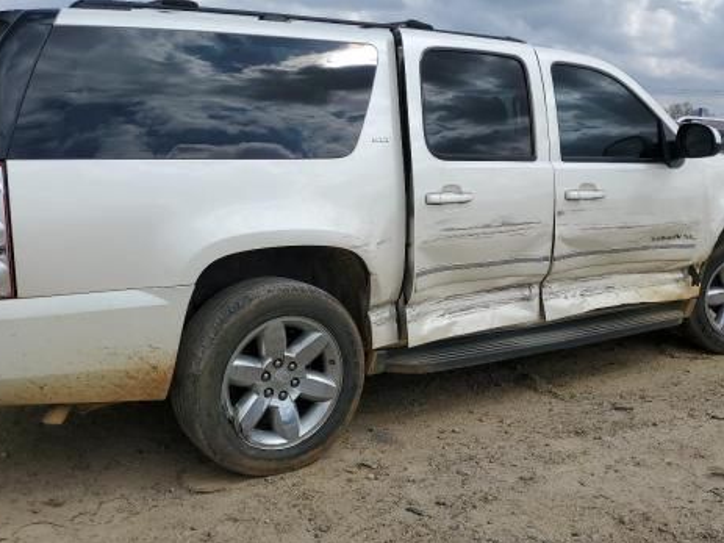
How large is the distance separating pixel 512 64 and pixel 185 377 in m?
2.34

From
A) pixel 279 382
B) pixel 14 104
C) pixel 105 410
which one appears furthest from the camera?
pixel 105 410

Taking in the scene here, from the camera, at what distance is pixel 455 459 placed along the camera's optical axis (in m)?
3.77

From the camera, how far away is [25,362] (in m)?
2.98

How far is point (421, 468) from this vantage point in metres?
3.67

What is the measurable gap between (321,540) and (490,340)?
1.57 metres

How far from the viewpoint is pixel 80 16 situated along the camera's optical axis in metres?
3.12

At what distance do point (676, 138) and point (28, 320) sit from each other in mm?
3661

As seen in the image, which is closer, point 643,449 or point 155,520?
point 155,520

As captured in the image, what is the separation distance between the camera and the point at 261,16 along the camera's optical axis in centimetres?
370

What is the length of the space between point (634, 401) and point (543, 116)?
1.63 meters

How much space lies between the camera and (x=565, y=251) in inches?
173

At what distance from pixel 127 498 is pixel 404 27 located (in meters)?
2.50

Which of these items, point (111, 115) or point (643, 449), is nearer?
point (111, 115)

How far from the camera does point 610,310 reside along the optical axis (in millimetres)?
4764

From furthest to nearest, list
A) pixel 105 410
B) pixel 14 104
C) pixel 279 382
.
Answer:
pixel 105 410, pixel 279 382, pixel 14 104

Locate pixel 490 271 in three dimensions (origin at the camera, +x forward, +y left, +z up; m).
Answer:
(4.15, -0.64, 0.00)

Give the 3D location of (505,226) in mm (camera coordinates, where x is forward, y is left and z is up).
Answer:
(4110, -711, 225)

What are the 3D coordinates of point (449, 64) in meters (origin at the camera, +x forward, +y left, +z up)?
(4.07, -0.43, 1.02)

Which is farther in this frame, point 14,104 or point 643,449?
point 643,449

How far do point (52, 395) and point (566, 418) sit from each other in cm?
253

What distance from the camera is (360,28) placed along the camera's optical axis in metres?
3.88

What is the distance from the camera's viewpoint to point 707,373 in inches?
200
